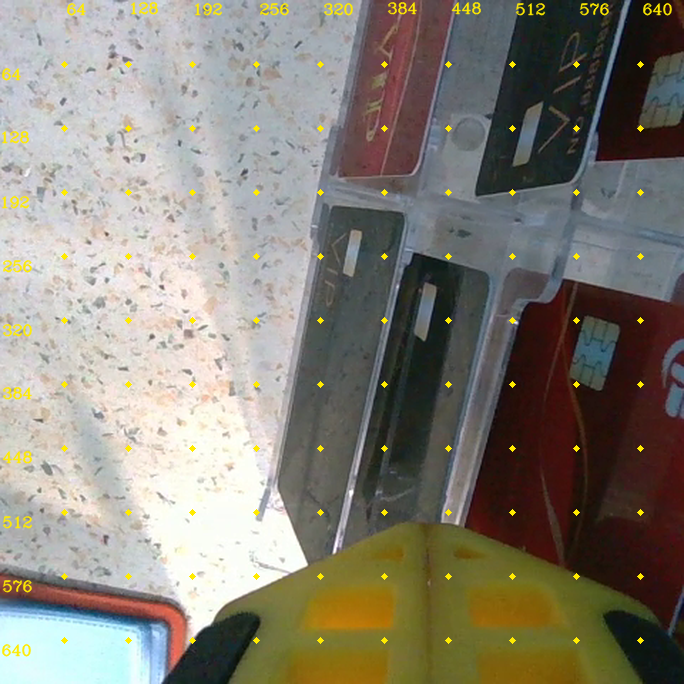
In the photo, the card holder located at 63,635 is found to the left of the gripper.
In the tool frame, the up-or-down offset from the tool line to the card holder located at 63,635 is 3.5 inches down.
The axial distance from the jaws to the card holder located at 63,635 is 2.0 inches.
